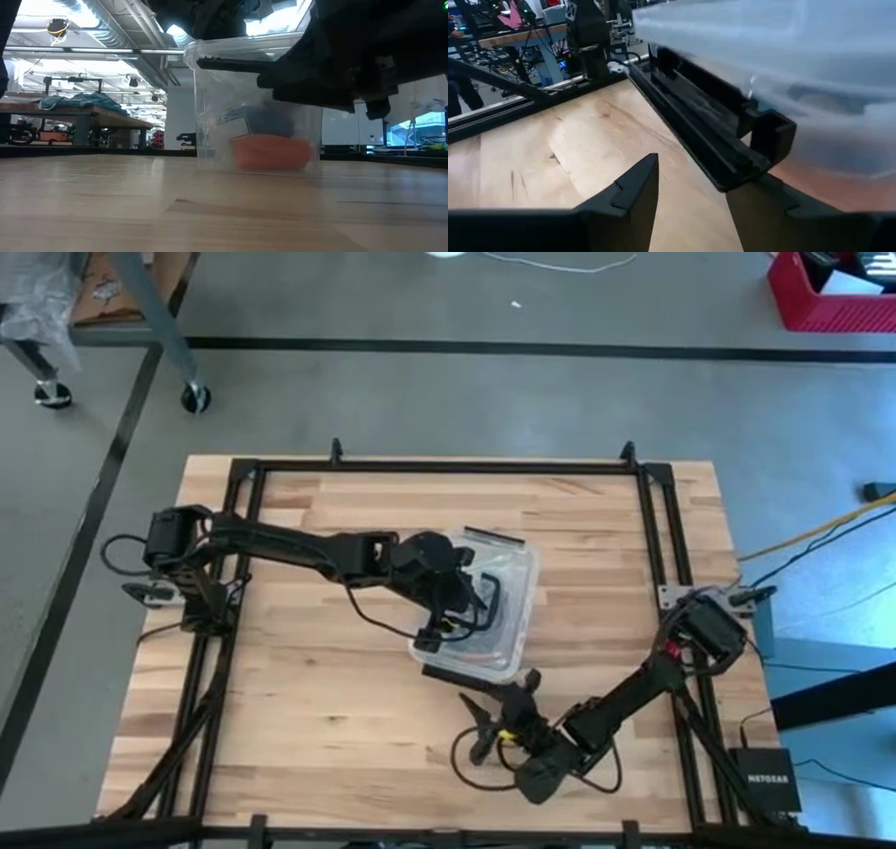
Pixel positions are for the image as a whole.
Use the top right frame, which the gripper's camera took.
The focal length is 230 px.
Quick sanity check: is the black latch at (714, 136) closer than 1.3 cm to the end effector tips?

no

